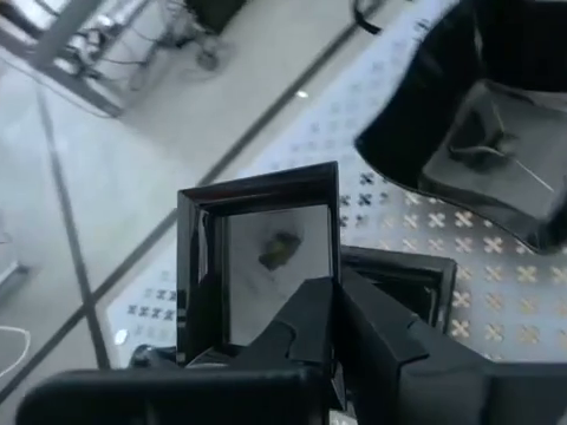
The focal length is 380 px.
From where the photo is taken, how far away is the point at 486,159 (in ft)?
0.537

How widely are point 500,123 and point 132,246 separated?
1.894m

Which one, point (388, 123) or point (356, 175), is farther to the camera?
point (356, 175)

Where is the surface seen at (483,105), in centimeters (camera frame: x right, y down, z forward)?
(9.1, -4.9, 17.1)

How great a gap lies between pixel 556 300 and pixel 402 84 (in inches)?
4.00

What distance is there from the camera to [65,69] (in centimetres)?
224.4

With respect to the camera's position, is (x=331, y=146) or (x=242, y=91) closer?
(x=331, y=146)

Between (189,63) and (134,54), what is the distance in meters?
0.576

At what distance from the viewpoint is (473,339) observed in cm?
14.2

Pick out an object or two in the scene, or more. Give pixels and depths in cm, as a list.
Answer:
- larger wavy-edged black plate (514, 141): 16.0 cm
- small square black plate (260, 266): 12.7 cm

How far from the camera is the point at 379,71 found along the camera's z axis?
0.693 ft

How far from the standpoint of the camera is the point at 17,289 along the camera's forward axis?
7.399 feet

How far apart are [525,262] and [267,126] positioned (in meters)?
1.588

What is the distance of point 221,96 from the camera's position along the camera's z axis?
1.911 m

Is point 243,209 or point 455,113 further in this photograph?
point 455,113

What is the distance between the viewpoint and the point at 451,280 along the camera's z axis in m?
0.145

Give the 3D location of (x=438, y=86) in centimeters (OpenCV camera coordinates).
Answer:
(6.8, -5.5, 16.6)

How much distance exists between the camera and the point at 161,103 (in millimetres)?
2171
